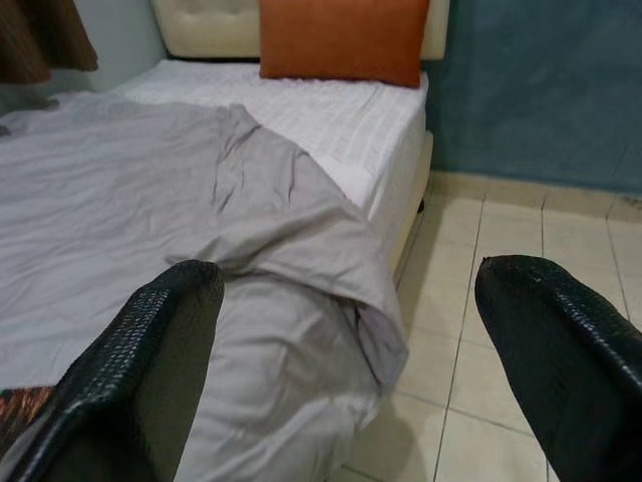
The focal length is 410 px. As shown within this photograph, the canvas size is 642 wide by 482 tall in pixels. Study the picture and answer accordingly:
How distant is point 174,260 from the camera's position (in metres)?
0.486

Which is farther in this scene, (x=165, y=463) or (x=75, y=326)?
(x=75, y=326)

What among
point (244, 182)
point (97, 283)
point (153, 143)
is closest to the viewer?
point (97, 283)

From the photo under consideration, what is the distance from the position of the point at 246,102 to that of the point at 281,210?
0.580 meters

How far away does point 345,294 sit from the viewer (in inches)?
19.87

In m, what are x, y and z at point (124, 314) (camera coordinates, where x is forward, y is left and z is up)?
(0.070, 0.034, -0.013)

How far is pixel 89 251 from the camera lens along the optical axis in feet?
2.001

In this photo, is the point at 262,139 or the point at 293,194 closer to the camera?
the point at 293,194

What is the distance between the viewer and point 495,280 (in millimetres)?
92

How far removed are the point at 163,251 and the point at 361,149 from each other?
443 millimetres

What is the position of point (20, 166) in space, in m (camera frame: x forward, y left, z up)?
(0.837, 0.622, 0.154)

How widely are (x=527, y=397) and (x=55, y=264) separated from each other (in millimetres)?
661

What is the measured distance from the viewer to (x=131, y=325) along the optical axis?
6.7 cm

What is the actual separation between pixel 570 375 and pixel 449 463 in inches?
32.65

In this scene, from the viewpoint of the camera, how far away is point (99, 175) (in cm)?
80.0

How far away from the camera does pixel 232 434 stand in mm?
397

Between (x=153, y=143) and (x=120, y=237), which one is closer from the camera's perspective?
(x=120, y=237)

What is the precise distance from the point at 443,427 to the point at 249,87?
0.983m

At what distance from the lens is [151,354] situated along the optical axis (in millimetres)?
63

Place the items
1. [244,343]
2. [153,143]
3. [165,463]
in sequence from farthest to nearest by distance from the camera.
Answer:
[153,143], [244,343], [165,463]

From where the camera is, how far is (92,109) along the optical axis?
1021mm

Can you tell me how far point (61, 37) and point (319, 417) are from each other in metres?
1.110

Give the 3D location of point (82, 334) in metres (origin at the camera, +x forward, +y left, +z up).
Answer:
(0.474, 0.280, -0.109)
